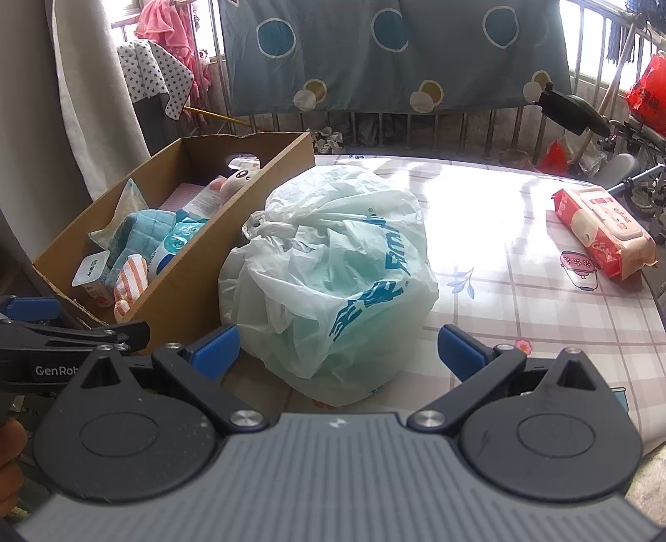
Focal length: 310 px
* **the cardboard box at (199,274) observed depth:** 0.279 meters.
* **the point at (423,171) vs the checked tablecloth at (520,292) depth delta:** 0.219 meters.
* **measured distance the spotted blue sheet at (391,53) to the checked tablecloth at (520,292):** 1.302 meters.
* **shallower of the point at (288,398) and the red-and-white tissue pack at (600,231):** The point at (288,398).
